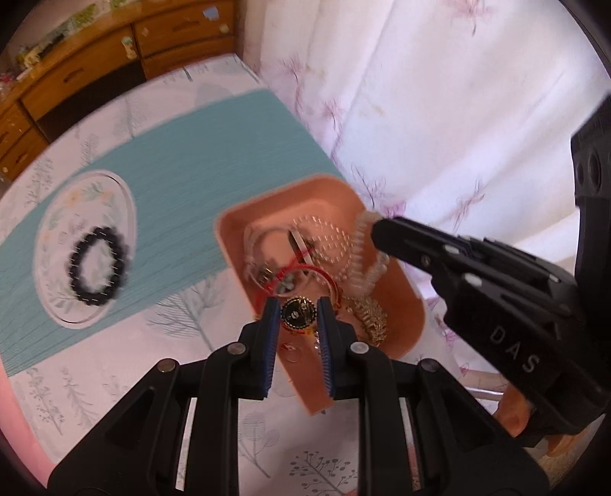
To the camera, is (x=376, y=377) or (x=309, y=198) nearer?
(x=376, y=377)

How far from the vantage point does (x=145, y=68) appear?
509mm

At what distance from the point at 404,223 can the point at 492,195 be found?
0.191m

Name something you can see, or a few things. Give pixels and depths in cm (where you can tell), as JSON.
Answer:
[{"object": "dark bead bracelet", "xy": [97, 265]}, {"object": "gold band", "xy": [372, 318]}, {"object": "teal mat", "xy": [214, 160], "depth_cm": 25.0}, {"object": "tray", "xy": [412, 305], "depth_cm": 18.8}, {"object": "oval floral dish", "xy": [49, 244]}, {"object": "red cord", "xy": [305, 273]}]

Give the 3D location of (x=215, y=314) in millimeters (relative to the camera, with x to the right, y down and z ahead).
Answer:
(-77, 69, 199)

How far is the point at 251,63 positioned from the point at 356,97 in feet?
1.602

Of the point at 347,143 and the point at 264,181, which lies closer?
the point at 264,181

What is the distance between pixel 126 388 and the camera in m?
0.154

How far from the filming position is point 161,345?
0.590 ft

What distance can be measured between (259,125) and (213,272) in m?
0.195

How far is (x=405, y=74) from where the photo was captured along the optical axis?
8.26 inches

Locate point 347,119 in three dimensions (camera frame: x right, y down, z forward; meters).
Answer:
(0.081, -0.200, 0.347)

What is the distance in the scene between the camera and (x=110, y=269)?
7.54 inches

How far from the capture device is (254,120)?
0.915ft

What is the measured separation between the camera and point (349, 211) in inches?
9.01

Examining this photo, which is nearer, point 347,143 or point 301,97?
point 347,143

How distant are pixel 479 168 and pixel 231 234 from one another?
31.0 centimetres

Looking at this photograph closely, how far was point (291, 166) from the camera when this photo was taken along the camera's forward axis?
0.262 m
